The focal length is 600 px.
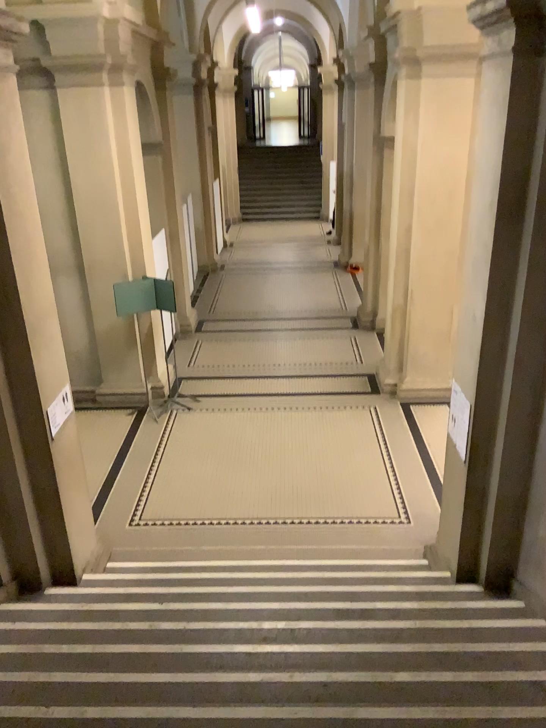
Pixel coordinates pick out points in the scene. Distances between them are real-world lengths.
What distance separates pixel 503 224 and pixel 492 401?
1118 mm

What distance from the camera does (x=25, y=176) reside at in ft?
12.5

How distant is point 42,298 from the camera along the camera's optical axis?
4.07 metres

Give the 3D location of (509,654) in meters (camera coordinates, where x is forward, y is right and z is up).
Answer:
(3.19, 1.25, -1.57)

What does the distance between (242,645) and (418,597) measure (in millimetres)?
1404

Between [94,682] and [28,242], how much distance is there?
8.46 feet

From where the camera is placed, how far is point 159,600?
4184 mm

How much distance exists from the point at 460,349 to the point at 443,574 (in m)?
1.74

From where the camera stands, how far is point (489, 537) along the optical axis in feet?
13.5

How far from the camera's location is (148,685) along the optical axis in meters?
2.93

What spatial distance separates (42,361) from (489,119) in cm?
324

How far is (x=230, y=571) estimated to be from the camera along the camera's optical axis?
481 cm

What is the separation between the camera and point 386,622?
369 centimetres

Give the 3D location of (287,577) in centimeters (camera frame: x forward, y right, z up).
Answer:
(466, 12, -171)

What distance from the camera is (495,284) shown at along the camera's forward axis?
3.68m

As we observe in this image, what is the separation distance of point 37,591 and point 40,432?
1.19 m

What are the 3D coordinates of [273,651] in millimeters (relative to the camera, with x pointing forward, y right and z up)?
(3322, 6, -1622)

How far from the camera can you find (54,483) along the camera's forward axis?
4336 mm
